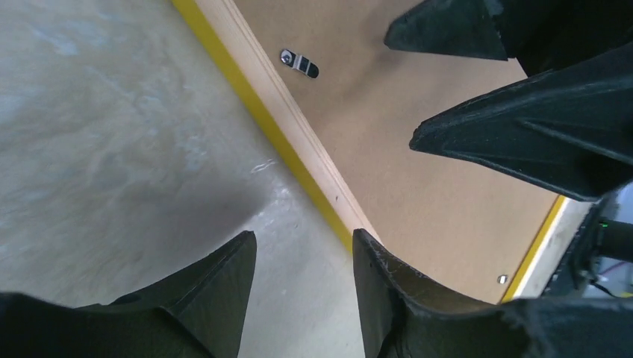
If you stretched a string from the spot at pixel (122,273) straight to the spot at pixel (146,121), how long would it be? Round it.
Answer: The distance is about 7 centimeters.
Quick check: how far is the spot at pixel (539,107) from the spot at pixel (560,139)? Round it.
Answer: They're about 2 centimeters apart.
Which object, the spot at pixel (560,139) or the spot at pixel (412,194), has more distance to the camera?
Answer: The spot at pixel (412,194) is more distant.
How much distance separates the camera from the spot at pixel (470,250)? Round it.
Answer: Maybe 30 centimeters.
From where this photo was taken, how far away is the spot at pixel (539,107)? Round it.
Answer: It's roughly 11 centimeters from the lens.
Estimate how far the spot at pixel (470,250) lies from the spot at pixel (8,215) in the physical scene. Round it.
Answer: ~32 centimeters
